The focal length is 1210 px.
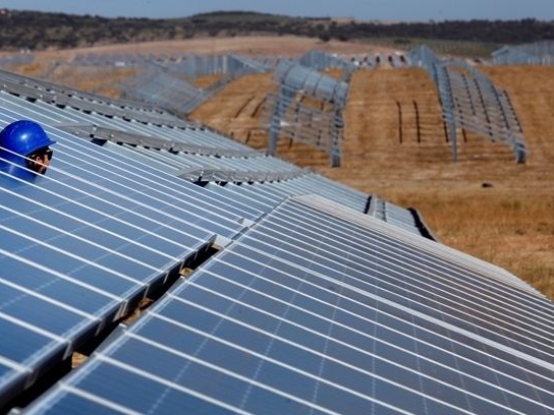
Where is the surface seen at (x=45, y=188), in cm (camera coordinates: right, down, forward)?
(-205, -17, 1069)

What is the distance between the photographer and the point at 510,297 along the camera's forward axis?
1679 centimetres

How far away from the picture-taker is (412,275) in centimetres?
1481

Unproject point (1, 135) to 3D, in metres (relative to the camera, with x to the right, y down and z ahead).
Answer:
(-2.63, -0.68, 11.52)

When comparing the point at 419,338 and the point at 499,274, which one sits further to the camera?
the point at 499,274

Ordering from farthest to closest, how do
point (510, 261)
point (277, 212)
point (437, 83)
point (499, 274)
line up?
point (437, 83) > point (510, 261) > point (499, 274) > point (277, 212)

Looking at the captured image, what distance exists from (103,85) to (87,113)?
54.1 metres

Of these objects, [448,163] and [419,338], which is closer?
[419,338]

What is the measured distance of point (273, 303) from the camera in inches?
378

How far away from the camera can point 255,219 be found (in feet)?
46.4

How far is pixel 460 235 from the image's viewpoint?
34994 mm

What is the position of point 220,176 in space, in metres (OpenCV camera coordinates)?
(-0.78, -0.43, 16.83)

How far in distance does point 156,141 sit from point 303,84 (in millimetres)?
50134

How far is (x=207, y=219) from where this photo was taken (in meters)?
12.6

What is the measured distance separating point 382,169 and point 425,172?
2279 mm

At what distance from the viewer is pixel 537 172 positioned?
190 feet

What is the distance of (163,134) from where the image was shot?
25331 millimetres

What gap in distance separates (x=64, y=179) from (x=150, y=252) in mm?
2105

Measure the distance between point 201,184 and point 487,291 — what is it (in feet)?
13.6

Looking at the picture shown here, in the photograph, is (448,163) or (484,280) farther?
(448,163)

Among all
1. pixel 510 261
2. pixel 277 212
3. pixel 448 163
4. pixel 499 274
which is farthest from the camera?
pixel 448 163

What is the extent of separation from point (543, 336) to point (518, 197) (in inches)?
1303

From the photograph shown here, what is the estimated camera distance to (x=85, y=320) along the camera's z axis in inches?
283
